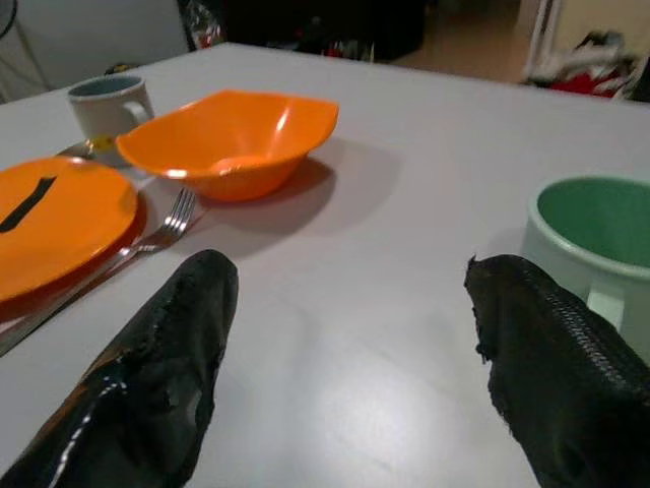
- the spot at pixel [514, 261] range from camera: 8.6 centimeters
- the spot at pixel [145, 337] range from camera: 6.5 centimeters
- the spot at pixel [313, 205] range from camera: 36.0 centimeters
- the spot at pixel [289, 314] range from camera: 26.1 centimeters
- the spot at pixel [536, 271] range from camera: 8.1 centimeters
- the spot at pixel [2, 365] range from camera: 24.4 centimeters
